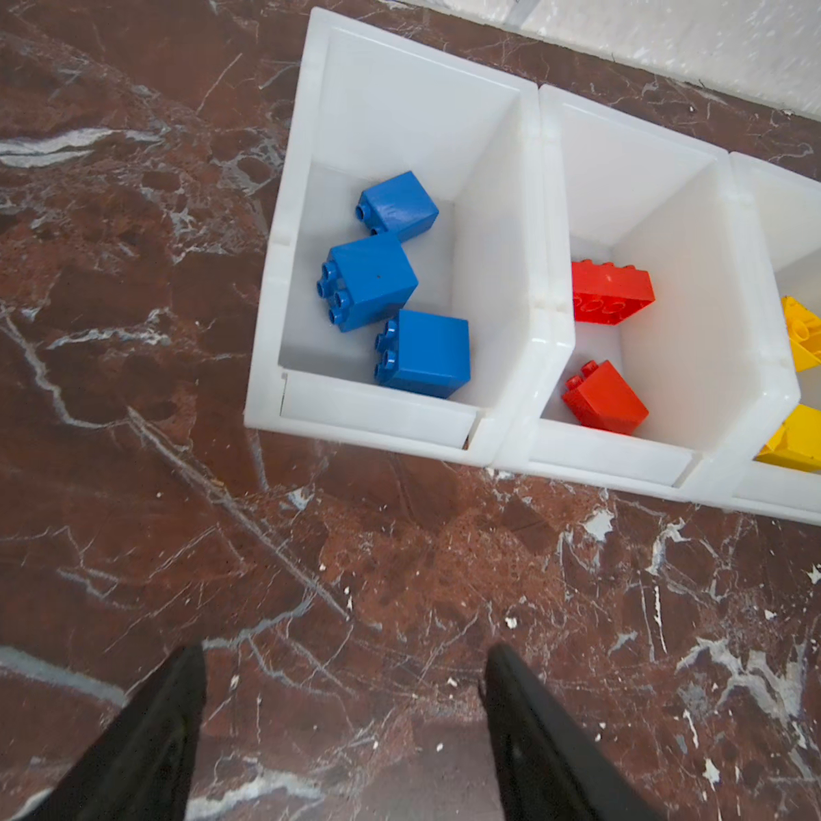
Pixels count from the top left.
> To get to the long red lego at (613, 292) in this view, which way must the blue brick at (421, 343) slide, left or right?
Right
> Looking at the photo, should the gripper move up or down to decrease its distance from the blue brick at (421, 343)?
Up
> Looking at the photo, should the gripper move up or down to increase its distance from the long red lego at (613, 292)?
Down
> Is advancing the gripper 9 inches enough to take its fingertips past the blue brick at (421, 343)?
Yes
